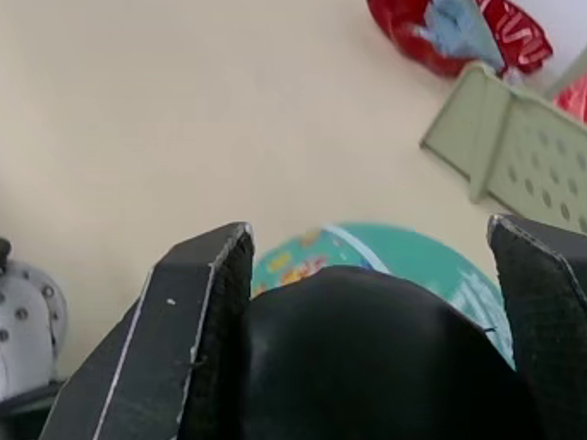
- pixel column 342, row 238 further from lens than pixel column 452, row 143
Return a boolean.
- false
- Compared with pixel column 344, row 203, is pixel column 399, row 303 farther from the camera? Return a boolean.
- false
- dist pixel column 452, row 143 to pixel column 320, row 281?
- 551 mm
- 800 mm — is pixel column 579, row 157 closer than that to the camera? Return a boolean.
- true
- depth from camera for pixel column 320, row 281
- 87 mm
- Estimate the camera's range to pixel column 148, row 303.
- 73 mm
